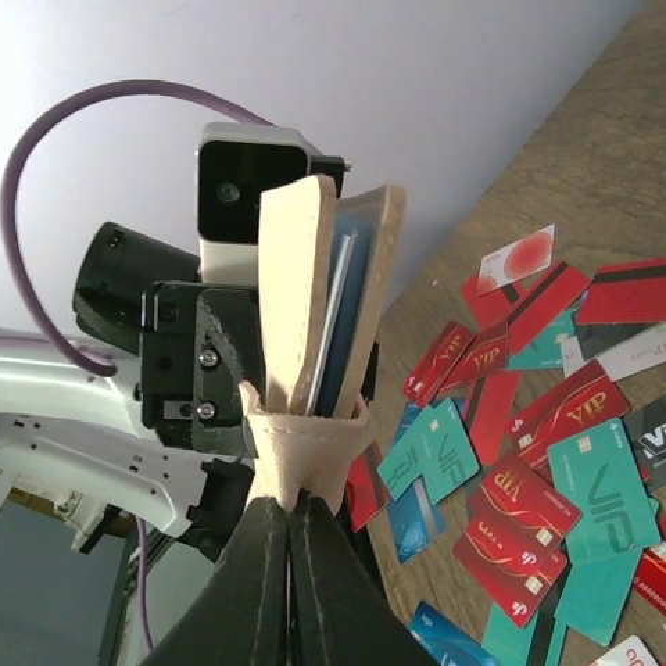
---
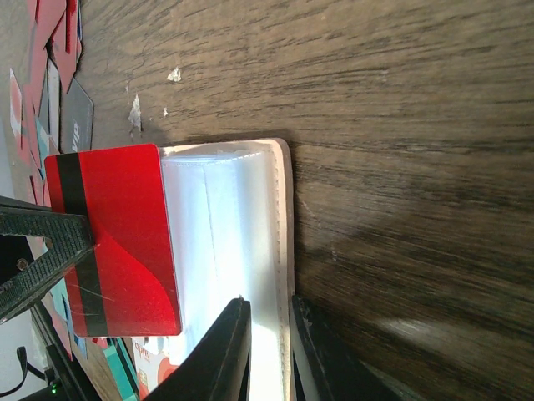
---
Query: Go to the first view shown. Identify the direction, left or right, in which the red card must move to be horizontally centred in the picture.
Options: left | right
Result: left
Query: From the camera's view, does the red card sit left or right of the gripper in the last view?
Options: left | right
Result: left
